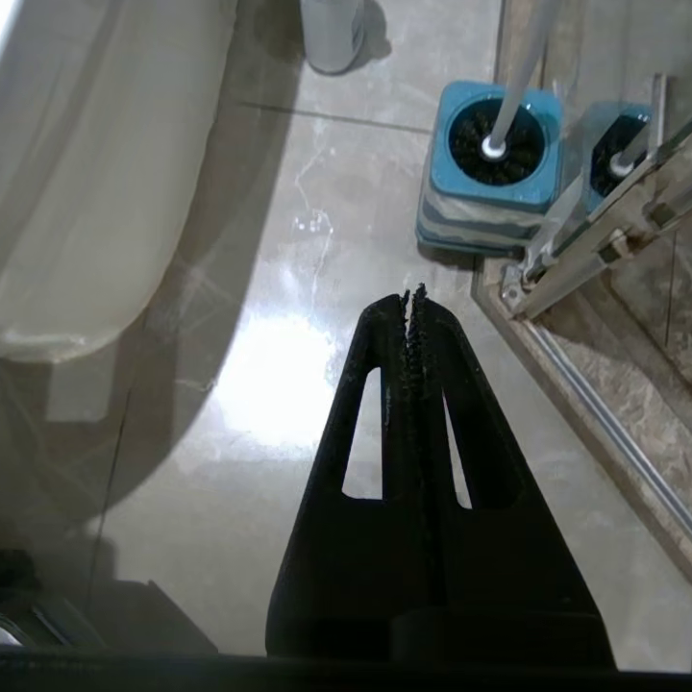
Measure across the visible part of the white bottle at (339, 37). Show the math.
Actual size ≈ 6.6 cm
Edge pixels: (304, 37), (363, 37)
Size in pixels = 363 - 304 = 59 px
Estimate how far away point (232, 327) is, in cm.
65.3
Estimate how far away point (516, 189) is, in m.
0.49
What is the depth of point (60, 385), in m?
0.65
